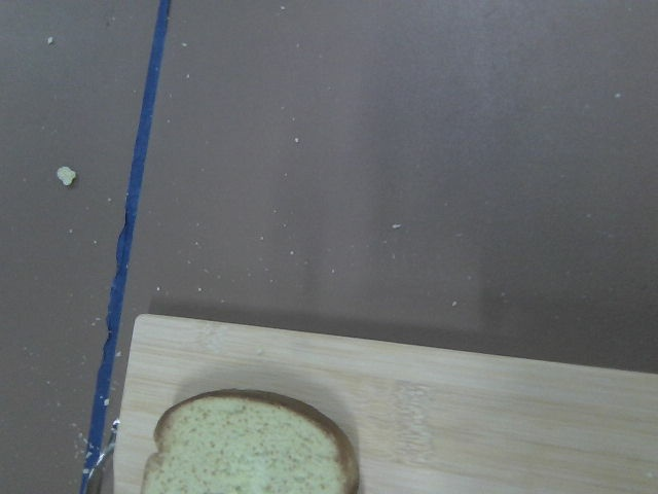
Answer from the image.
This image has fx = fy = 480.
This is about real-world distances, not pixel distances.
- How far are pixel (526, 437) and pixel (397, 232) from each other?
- approx. 12cm
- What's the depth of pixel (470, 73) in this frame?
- approx. 27cm
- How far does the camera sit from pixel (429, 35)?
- approx. 28cm
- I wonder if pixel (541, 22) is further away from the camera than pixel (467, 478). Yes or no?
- yes
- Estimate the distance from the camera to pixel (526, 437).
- approx. 22cm
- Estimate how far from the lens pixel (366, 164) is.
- approx. 27cm
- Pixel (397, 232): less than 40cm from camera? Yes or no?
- yes
